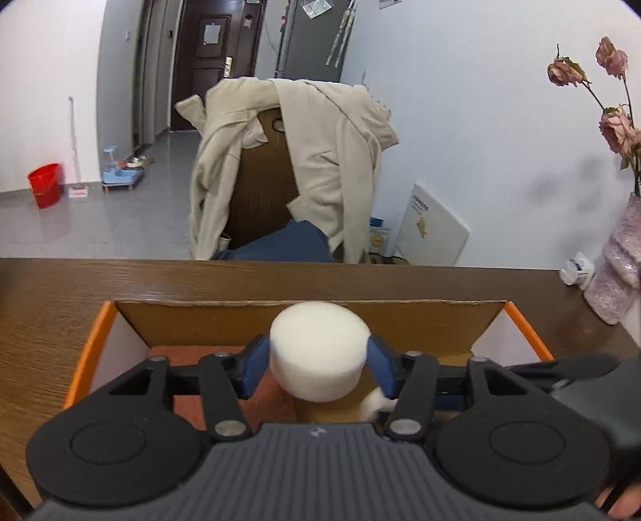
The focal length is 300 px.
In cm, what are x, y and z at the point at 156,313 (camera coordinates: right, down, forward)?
(-11.0, 3.1, 17.8)

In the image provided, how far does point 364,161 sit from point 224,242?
445mm

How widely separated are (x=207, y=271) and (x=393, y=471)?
300 millimetres

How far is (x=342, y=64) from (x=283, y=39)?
572mm

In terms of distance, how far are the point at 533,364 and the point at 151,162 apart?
3.24 m

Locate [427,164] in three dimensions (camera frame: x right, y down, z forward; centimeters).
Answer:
(46.4, -44.0, 117.8)

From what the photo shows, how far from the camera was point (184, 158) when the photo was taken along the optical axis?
277.8cm

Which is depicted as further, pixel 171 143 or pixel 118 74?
pixel 171 143

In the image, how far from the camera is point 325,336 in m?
0.14

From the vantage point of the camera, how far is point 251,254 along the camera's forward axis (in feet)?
2.31

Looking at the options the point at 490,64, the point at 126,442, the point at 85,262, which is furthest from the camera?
the point at 490,64

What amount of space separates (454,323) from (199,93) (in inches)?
174.24

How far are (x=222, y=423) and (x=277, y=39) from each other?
4.42 m

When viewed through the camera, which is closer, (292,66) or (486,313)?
(486,313)

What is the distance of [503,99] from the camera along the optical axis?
71.1cm

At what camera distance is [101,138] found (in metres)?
1.78

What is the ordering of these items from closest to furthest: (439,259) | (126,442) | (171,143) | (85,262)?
(126,442) < (85,262) < (439,259) < (171,143)

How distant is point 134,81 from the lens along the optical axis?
85.01 inches

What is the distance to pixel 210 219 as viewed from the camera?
2.497 ft

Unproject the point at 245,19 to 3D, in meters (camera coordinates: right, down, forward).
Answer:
(-1.002, -3.357, 2.911)

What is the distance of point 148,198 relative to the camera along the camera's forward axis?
197.9cm

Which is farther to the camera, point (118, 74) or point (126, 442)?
point (118, 74)

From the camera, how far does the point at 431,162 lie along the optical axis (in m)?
1.14
